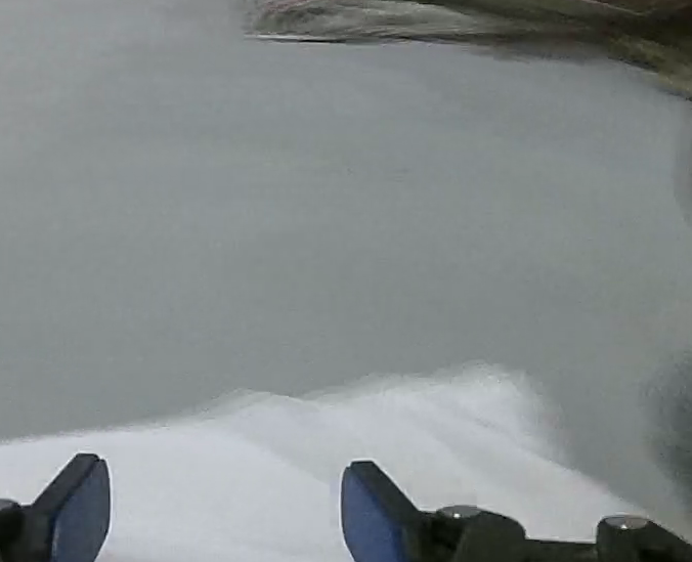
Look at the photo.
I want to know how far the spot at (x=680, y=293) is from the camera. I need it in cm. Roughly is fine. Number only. 29
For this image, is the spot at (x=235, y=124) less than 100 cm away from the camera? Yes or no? Yes.
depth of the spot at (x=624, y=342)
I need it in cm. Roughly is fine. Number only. 27
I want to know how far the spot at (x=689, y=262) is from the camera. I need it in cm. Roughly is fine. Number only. 31
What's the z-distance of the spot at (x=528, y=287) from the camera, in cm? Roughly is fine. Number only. 30
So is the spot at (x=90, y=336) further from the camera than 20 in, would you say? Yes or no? No.
